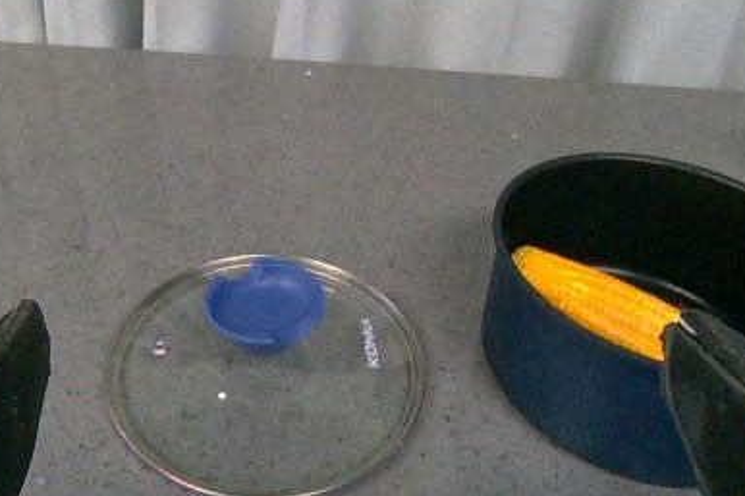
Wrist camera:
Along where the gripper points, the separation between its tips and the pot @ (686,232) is 29.2 centimetres.
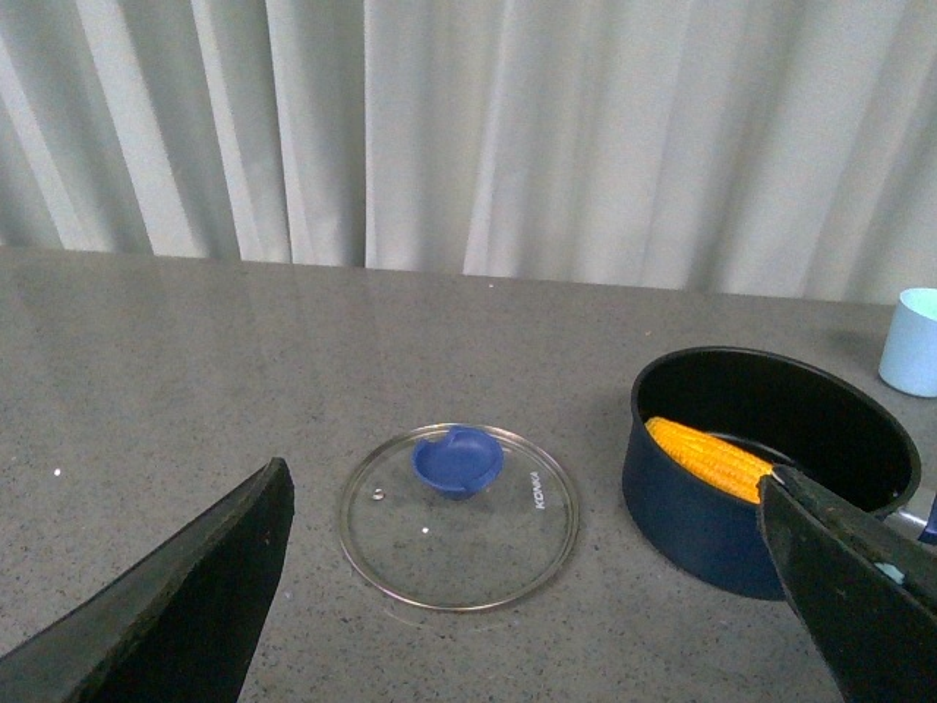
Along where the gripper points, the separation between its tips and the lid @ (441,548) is 19.6 centimetres.
